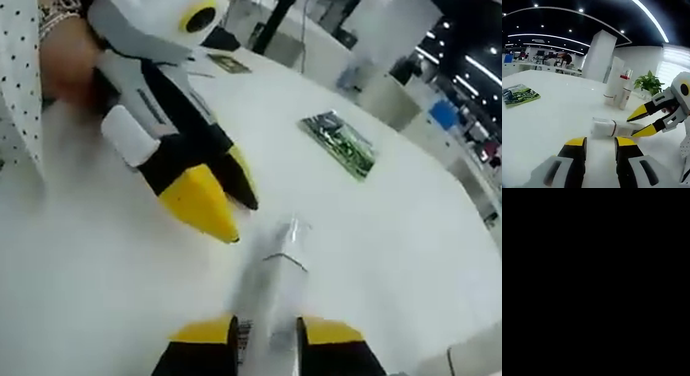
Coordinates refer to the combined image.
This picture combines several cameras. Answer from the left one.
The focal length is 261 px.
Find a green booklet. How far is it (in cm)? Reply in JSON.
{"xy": [338, 144], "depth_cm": 38.8}
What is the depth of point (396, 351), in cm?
20.7
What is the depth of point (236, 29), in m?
1.492
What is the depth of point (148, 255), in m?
0.155
